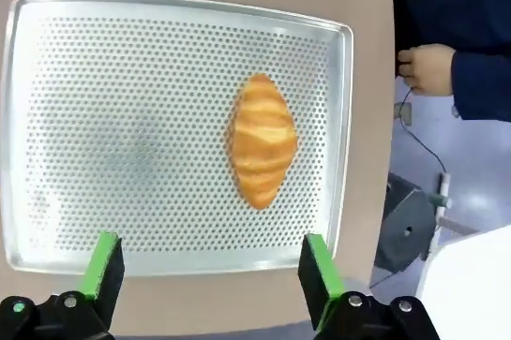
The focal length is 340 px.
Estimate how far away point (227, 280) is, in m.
0.395
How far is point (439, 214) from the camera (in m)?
1.527
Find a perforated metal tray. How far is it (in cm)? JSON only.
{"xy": [122, 83], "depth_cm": 34.7}
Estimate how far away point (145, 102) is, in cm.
35.4
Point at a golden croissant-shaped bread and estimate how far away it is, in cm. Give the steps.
Location: (263, 133)
Edge pixels: (260, 208), (267, 77)
Size in the image = sqrt((267 - 260)^2 + (208 - 77)^2) = 131 px
Physical size: about 14.1 cm
Distance from the camera = focal length * physical size / size in the image = 340 * 14.1 / 131 = 36.6 cm
